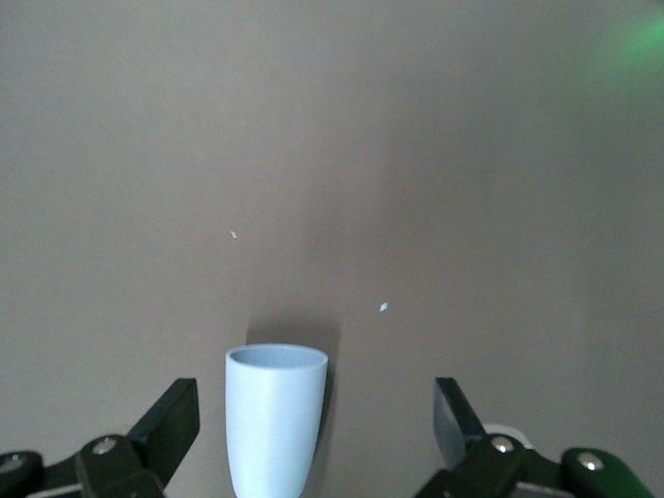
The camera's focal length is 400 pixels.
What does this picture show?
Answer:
A light-coloured container stands on a plain grey-brown surface, between the two black fingers of a gripper.
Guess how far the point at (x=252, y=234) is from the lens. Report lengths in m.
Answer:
0.360
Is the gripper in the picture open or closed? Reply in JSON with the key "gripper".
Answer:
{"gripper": "open"}
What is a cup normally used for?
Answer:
A cup is normally used for holding drinks.
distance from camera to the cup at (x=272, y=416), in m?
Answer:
0.275
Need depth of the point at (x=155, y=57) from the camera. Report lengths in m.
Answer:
0.368
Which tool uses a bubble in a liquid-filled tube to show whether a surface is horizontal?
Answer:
A spirit level
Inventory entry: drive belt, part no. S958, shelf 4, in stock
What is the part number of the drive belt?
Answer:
The drive belt's part number is S958.
